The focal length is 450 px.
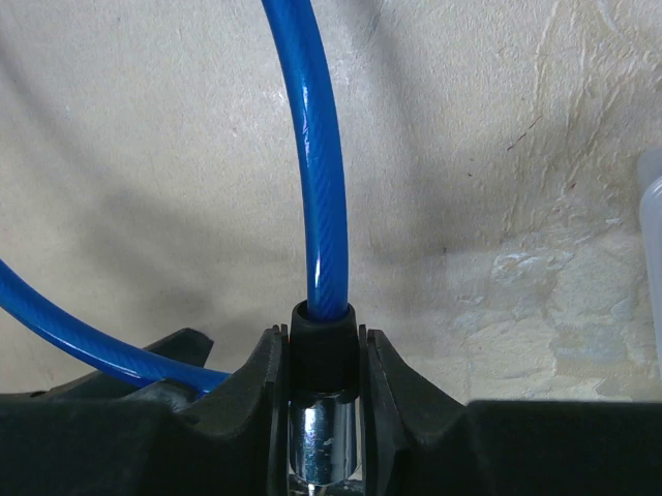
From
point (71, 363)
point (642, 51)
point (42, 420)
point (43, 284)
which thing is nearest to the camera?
point (42, 420)

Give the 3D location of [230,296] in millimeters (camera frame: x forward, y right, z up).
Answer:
(220, -49, -24)

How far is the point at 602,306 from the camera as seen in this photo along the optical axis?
15.4cm

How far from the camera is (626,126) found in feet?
0.41

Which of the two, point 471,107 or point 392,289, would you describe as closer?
point 471,107

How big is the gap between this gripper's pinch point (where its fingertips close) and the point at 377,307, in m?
0.05

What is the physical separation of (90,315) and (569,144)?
10.63 inches

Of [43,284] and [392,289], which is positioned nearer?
[392,289]

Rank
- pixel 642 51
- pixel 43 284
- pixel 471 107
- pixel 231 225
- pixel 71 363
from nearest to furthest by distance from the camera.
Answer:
pixel 642 51 → pixel 471 107 → pixel 231 225 → pixel 43 284 → pixel 71 363

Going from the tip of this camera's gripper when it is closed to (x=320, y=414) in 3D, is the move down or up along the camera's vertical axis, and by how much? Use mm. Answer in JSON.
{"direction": "down", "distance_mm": 19}

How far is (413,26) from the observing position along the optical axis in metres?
0.13

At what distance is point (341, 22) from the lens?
0.462 feet

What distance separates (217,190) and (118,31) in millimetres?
70

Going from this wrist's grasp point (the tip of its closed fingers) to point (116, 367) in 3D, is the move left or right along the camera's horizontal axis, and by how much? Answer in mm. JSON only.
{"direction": "left", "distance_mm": 73}

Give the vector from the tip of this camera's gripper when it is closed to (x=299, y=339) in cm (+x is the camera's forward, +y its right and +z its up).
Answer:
(-2.3, -0.8, 0.3)

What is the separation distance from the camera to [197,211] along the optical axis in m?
0.20

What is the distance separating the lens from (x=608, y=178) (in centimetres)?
13.4

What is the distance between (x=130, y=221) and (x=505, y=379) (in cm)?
18.7

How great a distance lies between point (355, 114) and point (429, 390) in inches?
3.89

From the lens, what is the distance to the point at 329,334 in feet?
0.40

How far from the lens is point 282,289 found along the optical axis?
0.674ft

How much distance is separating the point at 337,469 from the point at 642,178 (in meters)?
0.12

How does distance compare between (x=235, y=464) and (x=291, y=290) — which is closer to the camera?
(x=235, y=464)

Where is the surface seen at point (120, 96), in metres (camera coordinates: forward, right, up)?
(0.186, -0.087, 0.063)

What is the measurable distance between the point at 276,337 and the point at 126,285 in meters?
0.15

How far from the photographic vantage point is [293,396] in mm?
126

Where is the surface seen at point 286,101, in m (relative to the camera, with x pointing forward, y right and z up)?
(0.160, -0.016, 0.052)
